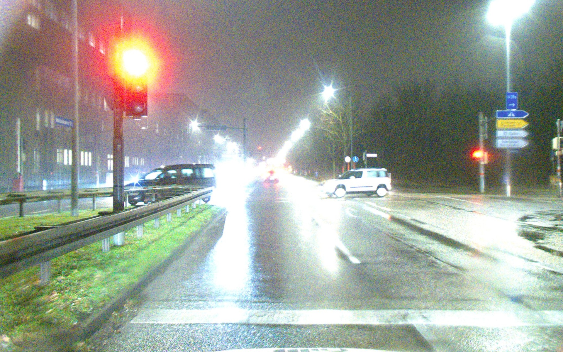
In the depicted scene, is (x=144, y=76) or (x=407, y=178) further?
(x=407, y=178)

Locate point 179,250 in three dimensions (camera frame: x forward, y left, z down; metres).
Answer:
(8.66, 1.96, 1.34)

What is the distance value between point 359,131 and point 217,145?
18058 millimetres

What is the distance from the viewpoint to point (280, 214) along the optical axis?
17.1 meters

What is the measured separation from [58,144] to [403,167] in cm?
4182

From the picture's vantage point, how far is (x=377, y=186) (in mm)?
27412

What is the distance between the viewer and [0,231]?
10.3m

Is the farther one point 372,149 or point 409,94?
point 409,94

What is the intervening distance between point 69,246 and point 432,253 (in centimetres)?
666

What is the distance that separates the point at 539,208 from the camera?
19645 millimetres

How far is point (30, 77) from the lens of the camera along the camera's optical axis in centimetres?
4678

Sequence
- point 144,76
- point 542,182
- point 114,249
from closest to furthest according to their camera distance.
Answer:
point 114,249 < point 144,76 < point 542,182

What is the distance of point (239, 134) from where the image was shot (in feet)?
138

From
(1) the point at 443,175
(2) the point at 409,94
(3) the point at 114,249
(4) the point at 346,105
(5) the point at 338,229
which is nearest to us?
(3) the point at 114,249

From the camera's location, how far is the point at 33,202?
13.9 metres

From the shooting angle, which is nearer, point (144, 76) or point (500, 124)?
point (144, 76)

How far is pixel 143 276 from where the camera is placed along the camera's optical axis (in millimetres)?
6320

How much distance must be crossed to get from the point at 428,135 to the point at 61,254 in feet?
208

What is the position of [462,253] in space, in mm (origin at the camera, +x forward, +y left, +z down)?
(9305, -3464, 1498)

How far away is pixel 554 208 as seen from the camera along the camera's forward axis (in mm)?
19581

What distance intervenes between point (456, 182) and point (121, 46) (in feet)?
149

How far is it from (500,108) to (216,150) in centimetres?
2388

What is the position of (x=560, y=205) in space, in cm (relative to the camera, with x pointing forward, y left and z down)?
(2093, -1214, 136)
